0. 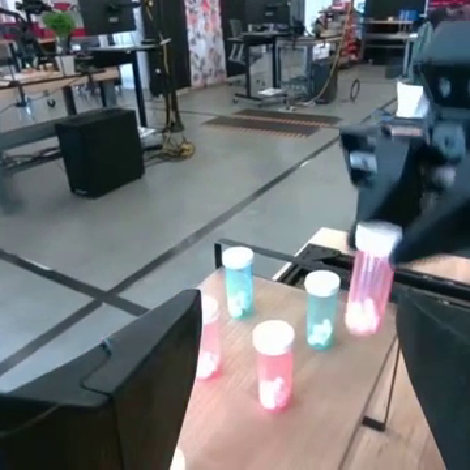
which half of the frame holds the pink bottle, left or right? right
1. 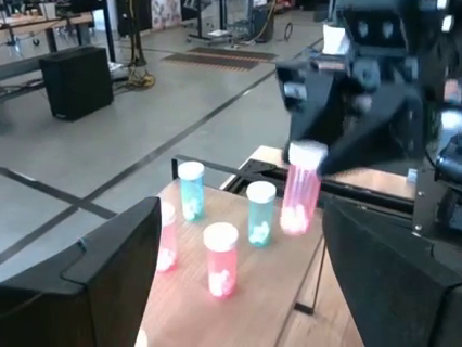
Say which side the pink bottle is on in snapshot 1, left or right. right
